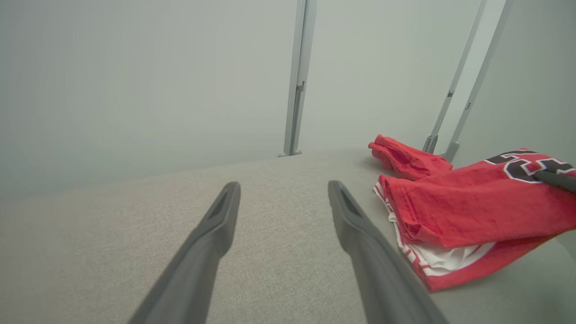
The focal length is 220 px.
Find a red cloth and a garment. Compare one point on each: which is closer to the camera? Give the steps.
Red cloth: at (415, 163), depth ≈ 41.8 cm
Garment: at (474, 215), depth ≈ 24.9 cm
Depths: 24.9 < 41.8
Closer: garment
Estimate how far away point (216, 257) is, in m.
0.073
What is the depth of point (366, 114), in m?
0.957
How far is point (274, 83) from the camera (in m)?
0.696
